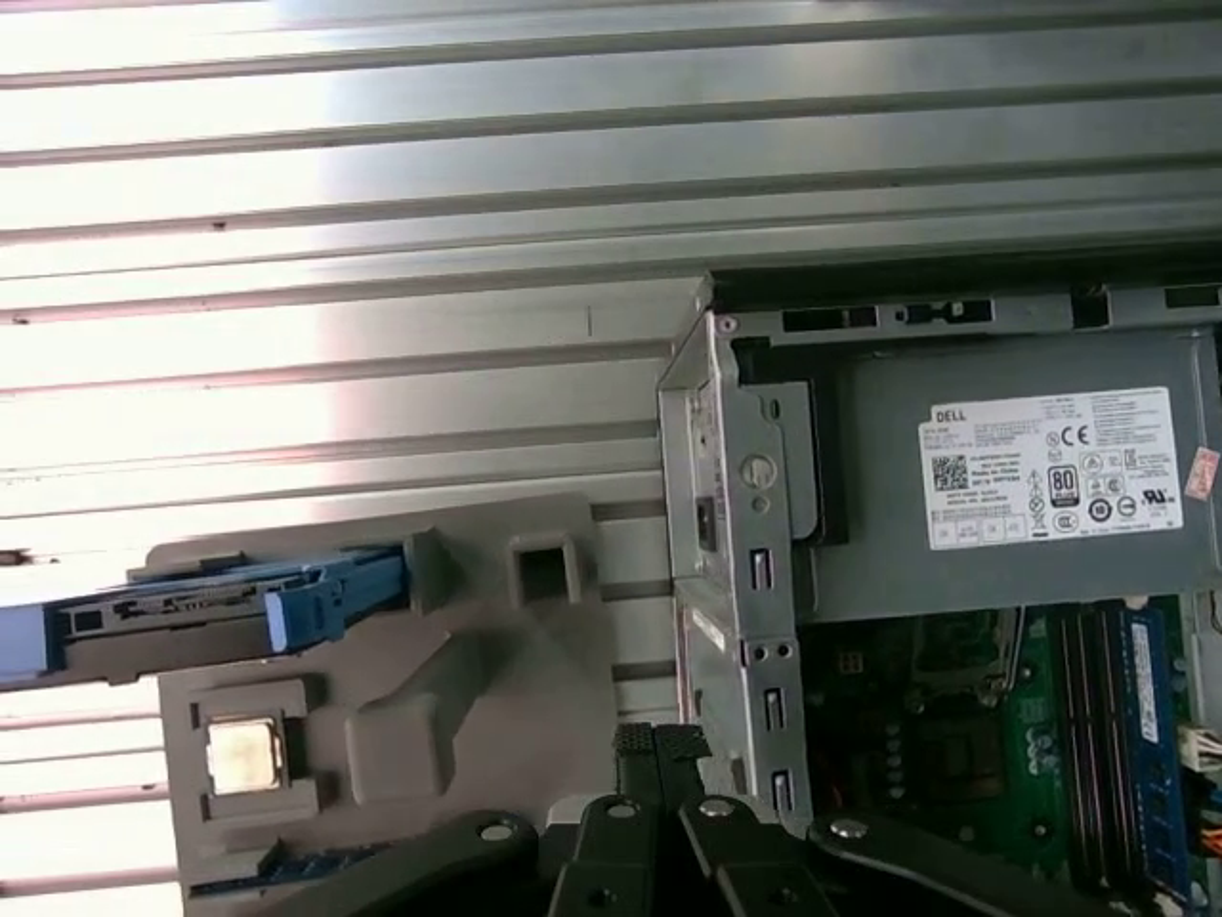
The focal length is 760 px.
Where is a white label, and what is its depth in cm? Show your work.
Pixel: (1058, 467)
Endpoints: (925, 479), (1176, 456)
Apparent size = sqrt((1176 - 925)**2 + (479 - 456)**2) = 252 px
Physical size ~ 7.7 cm
Distance from the camera = focal length * physical size / apparent size = 760 * 7.7 / 252 = 23.2 cm
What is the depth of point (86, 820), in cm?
36.7
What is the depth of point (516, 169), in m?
0.386
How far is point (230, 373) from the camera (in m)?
0.379
